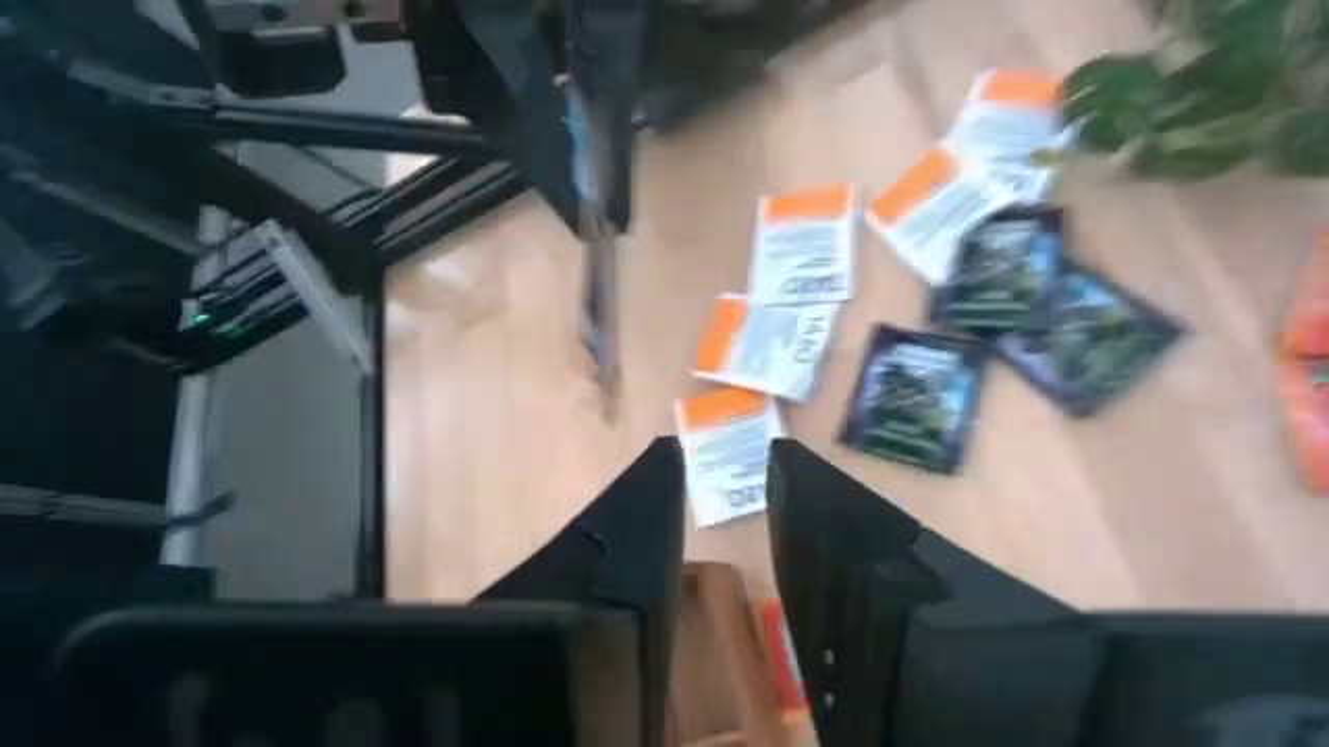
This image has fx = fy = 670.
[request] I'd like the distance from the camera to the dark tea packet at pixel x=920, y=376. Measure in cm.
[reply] 37.4
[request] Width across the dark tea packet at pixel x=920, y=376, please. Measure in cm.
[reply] 6.4
